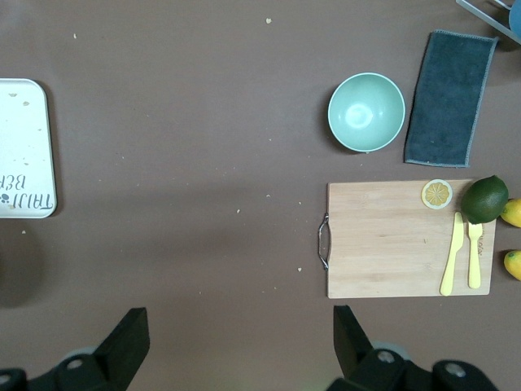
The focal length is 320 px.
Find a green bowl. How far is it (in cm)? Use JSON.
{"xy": [366, 112], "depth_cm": 57.9}
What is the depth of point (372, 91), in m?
0.56
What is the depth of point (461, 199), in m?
0.60
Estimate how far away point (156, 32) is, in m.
0.57
